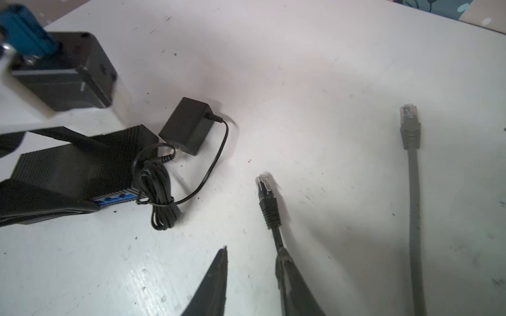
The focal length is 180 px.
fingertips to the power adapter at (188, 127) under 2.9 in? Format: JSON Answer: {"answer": false}
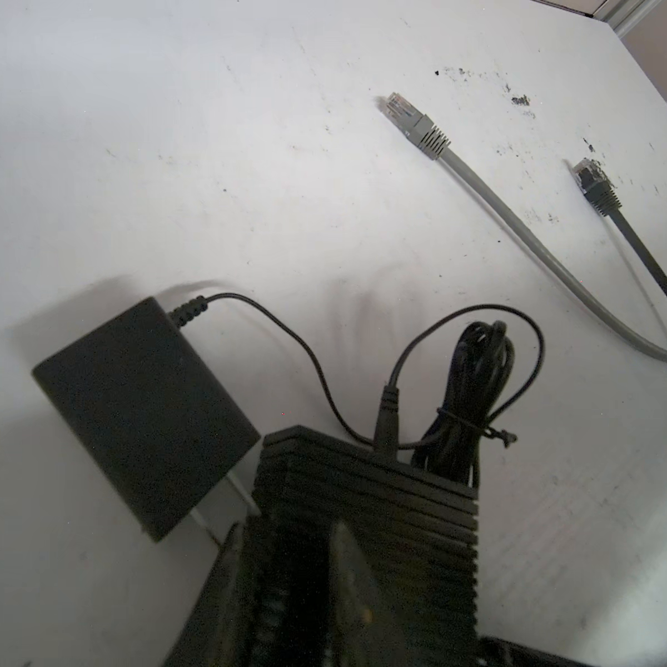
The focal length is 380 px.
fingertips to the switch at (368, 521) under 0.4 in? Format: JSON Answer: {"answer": false}
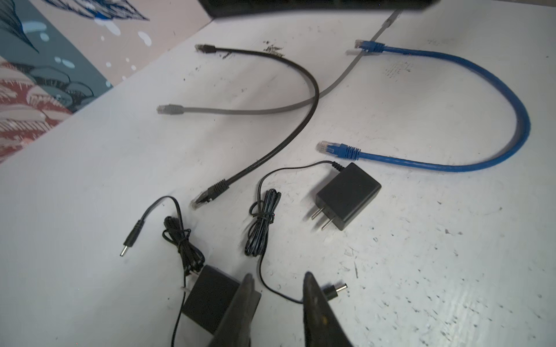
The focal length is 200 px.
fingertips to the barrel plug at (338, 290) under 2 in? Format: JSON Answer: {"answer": false}
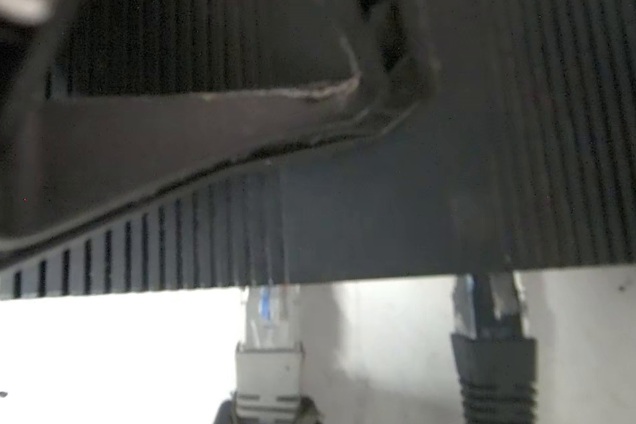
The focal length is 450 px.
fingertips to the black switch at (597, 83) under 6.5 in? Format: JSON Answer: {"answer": true}
